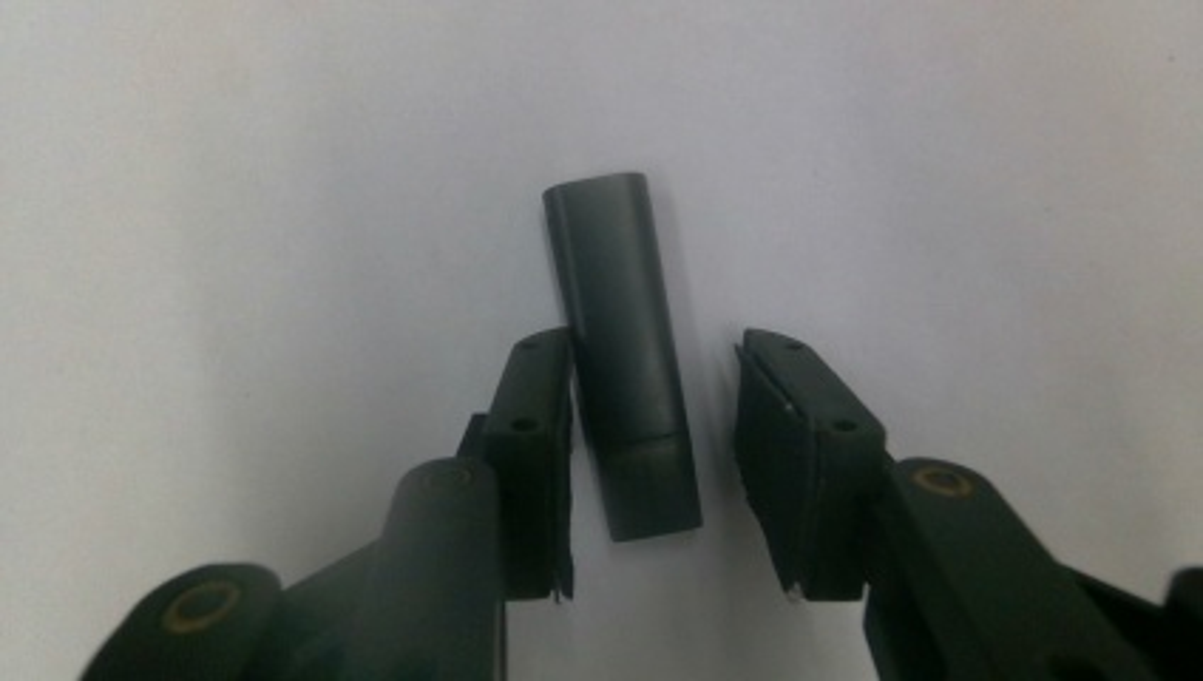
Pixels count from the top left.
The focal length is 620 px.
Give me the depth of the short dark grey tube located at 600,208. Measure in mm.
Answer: The depth is 90 millimetres.
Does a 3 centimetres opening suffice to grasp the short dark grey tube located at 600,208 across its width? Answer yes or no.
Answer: Yes
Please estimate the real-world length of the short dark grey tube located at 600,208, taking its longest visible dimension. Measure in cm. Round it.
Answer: 5 centimetres, roughly.
